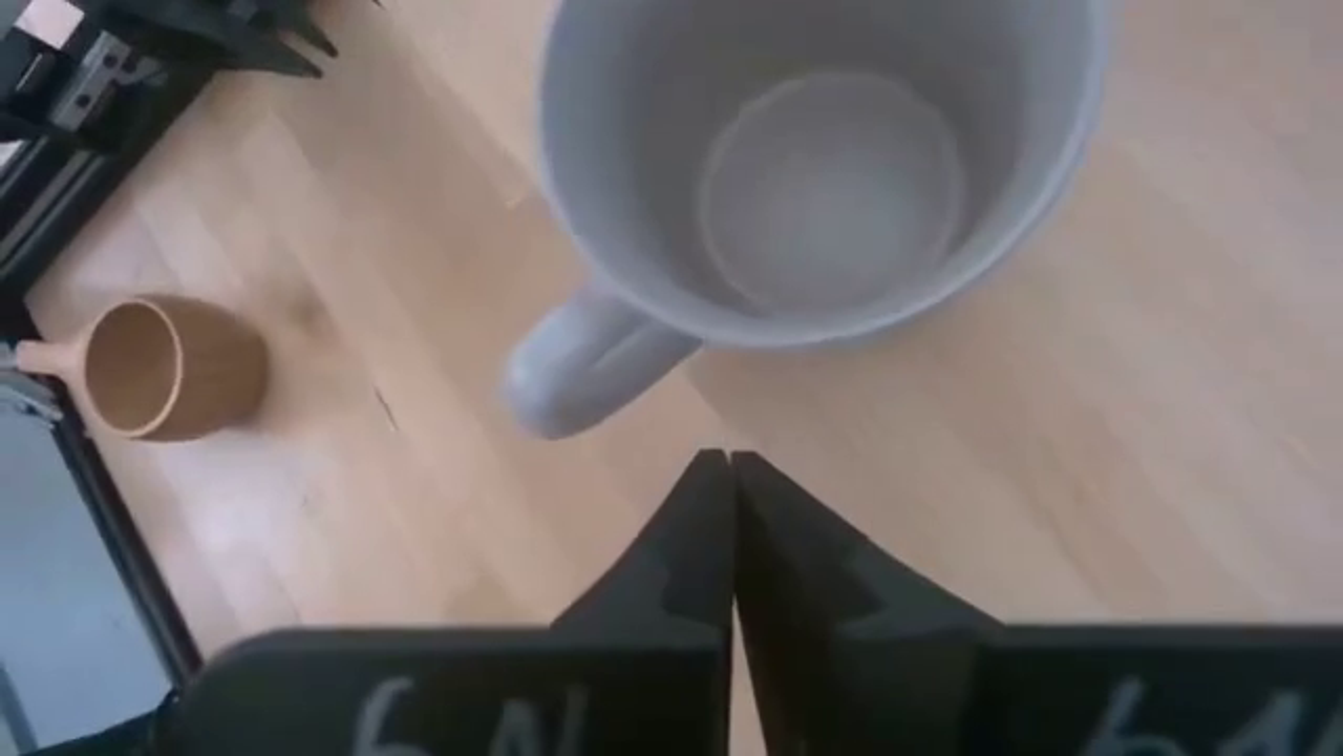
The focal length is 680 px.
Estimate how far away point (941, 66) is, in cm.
17.0
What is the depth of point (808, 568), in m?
0.069
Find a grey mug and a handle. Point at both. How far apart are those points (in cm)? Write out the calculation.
Grey mug: pixel (813, 150), depth ≈ 20.2 cm
Handle: pixel (45, 358), depth ≈ 43.4 cm
Difference in the image plane ≈ 44.9 cm
Depth difference = 43.4 - 20.2 = 23.2 cm
Straight-line distance = √(difference in the image plane² + depth difference²) = √(44.9² + 23.2²) = 50.5 cm
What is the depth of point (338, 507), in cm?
43.7
